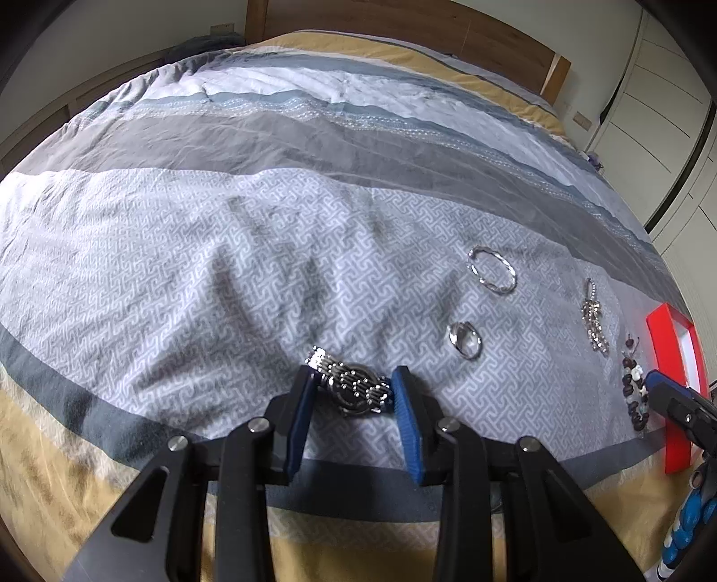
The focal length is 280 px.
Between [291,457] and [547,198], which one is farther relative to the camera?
[547,198]

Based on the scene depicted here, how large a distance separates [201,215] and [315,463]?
15.0 centimetres

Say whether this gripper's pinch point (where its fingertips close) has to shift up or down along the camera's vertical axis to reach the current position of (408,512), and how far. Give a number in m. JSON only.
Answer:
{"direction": "down", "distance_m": 0.051}

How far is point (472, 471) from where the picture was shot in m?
0.06

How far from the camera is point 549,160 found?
1.445 feet

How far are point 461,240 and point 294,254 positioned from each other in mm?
114

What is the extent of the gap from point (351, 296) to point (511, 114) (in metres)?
1.12

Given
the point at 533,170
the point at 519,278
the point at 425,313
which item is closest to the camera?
the point at 425,313

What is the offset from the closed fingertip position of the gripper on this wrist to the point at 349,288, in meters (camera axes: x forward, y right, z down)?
(0.005, -0.002, -0.041)

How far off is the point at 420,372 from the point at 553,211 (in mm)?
295

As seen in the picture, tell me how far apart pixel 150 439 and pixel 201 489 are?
4.4 centimetres

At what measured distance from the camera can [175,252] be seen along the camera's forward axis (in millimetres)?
128

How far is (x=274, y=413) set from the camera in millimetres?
83

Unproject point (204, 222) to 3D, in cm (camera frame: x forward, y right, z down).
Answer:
(14.1, -9.0, -4.7)

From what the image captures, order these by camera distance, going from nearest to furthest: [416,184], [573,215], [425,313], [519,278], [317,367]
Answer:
[317,367] → [425,313] → [519,278] → [416,184] → [573,215]

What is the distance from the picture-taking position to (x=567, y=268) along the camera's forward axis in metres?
0.19

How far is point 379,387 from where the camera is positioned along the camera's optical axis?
109 mm

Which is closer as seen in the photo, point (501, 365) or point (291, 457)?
point (291, 457)

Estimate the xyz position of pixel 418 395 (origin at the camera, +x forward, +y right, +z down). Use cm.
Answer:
(9.6, 2.3, 3.5)

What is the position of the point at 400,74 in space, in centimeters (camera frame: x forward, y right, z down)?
(61.9, 13.9, -69.2)

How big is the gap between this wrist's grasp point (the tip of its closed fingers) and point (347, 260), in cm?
5.8

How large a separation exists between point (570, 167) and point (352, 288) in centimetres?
76.6

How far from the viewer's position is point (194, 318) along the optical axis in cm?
10.9

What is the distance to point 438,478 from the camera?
6.5 centimetres

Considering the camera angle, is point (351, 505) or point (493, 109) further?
point (493, 109)

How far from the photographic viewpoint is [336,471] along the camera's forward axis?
92 mm

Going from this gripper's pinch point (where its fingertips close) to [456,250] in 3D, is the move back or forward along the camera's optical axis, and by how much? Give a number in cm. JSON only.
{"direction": "forward", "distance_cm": 4.1}
